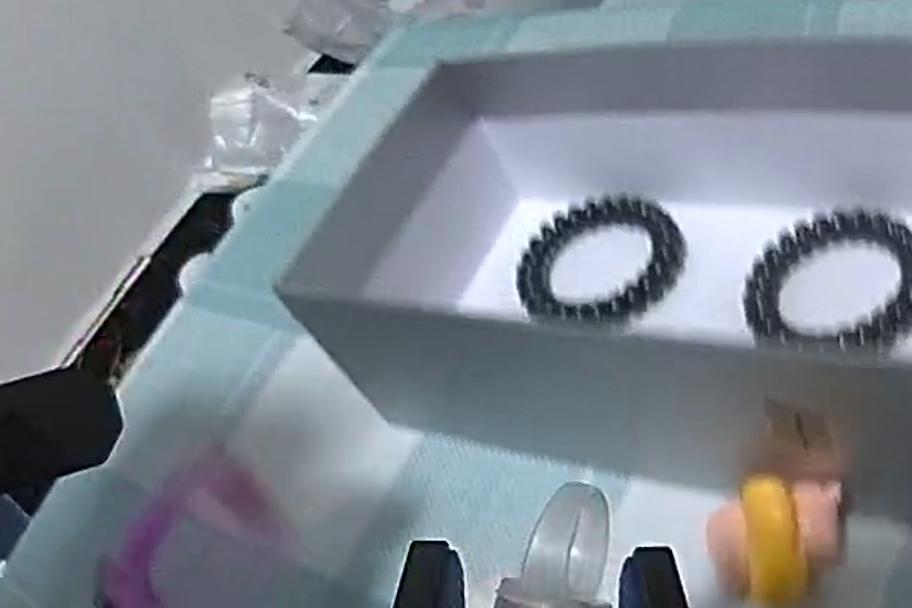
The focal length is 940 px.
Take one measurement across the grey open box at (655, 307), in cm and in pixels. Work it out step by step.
True size: about 11.5 cm
Endpoints: (632, 475), (693, 38)
Apparent size = sqrt((693 - 632)^2 + (475 - 38)^2) = 441 px
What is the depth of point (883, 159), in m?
0.238
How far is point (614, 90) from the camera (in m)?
0.265
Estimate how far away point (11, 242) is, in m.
0.986
